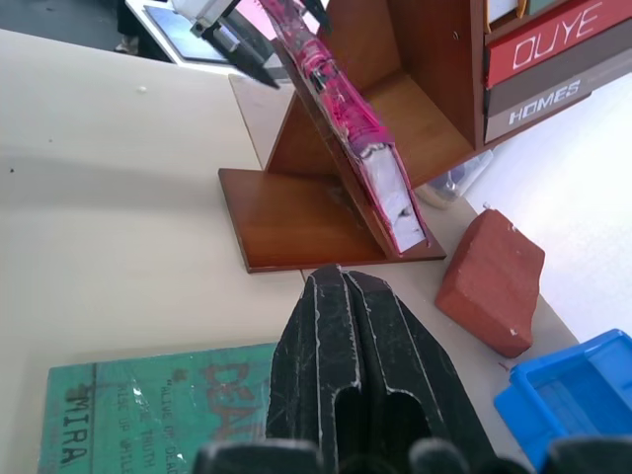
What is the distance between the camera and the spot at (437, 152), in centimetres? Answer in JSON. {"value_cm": 42.1}
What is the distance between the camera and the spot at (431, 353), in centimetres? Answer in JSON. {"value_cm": 6.6}
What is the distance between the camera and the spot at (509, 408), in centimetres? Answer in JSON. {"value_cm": 40.2}
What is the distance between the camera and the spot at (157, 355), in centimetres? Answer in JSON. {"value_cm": 32.1}
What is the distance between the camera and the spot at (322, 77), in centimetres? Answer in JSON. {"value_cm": 26.1}
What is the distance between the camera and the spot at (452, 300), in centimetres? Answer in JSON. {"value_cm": 47.7}
